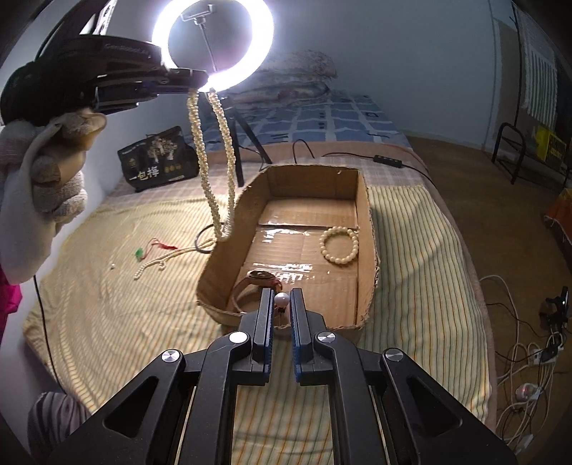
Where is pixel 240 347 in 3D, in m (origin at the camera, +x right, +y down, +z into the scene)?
(-0.014, 0.038, 0.070)

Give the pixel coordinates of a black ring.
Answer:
[204, 243]

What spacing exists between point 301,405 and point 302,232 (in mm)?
234

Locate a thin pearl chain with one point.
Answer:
[161, 261]

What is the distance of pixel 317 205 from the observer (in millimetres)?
365

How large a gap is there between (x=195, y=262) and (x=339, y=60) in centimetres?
161.1

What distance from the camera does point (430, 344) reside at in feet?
0.597

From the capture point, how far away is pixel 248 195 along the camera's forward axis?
33.2 cm

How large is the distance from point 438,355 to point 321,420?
0.142m

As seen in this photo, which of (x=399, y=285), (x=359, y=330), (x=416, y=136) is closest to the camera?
(x=359, y=330)

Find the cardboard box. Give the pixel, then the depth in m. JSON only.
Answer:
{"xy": [365, 216], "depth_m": 0.268}

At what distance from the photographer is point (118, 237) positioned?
16.09 inches

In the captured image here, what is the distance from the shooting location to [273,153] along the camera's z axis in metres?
0.561

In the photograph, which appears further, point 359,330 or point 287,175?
point 287,175

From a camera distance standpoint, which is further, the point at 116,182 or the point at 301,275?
the point at 116,182

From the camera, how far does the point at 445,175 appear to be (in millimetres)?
981

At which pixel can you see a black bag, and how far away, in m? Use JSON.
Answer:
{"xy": [159, 165], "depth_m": 0.513}

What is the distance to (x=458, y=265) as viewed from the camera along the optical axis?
23.8cm

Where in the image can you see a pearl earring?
(281,299)

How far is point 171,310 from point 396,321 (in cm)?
28.9

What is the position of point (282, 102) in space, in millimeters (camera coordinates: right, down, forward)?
(5, -729, 1023)

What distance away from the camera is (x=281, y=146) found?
589 millimetres

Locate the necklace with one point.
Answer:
(215, 168)
